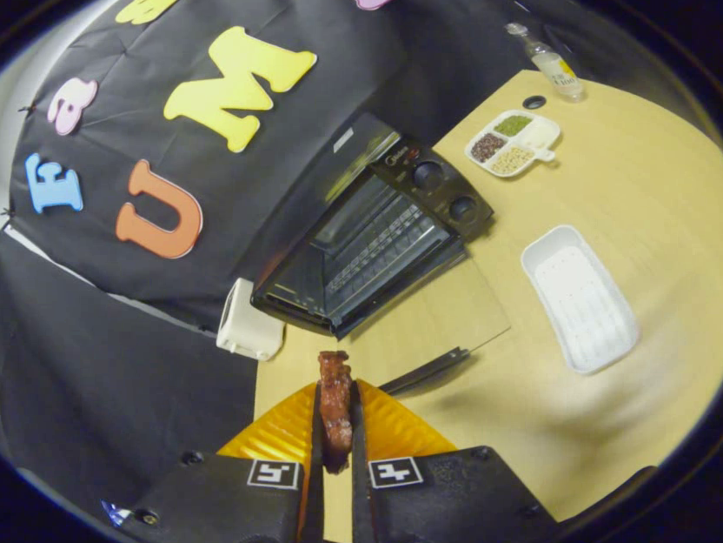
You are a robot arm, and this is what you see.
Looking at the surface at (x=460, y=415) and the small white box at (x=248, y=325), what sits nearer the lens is the surface at (x=460, y=415).
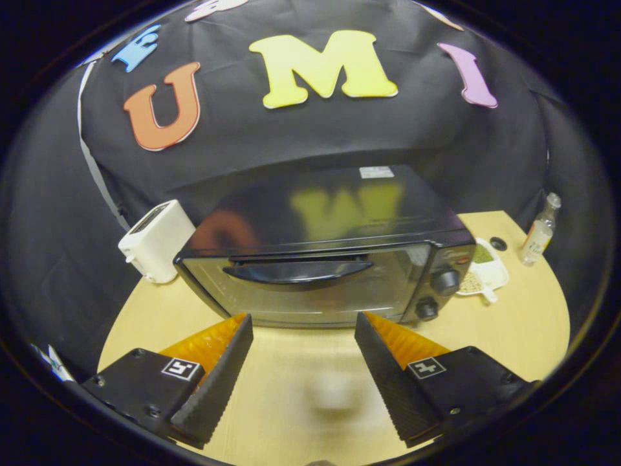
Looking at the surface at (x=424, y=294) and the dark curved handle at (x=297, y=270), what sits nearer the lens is the dark curved handle at (x=297, y=270).
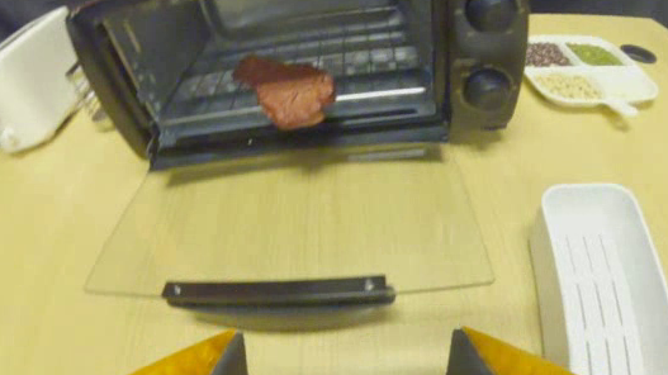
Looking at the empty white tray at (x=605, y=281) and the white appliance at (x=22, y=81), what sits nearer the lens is the empty white tray.
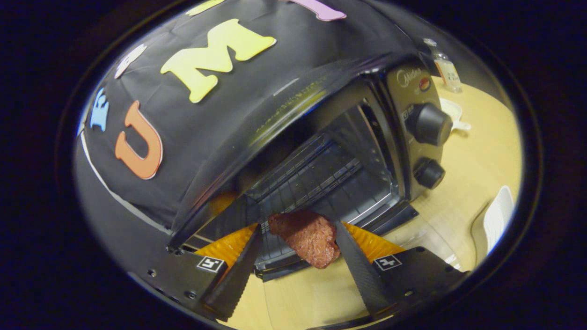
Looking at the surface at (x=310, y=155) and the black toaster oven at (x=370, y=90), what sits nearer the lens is the black toaster oven at (x=370, y=90).
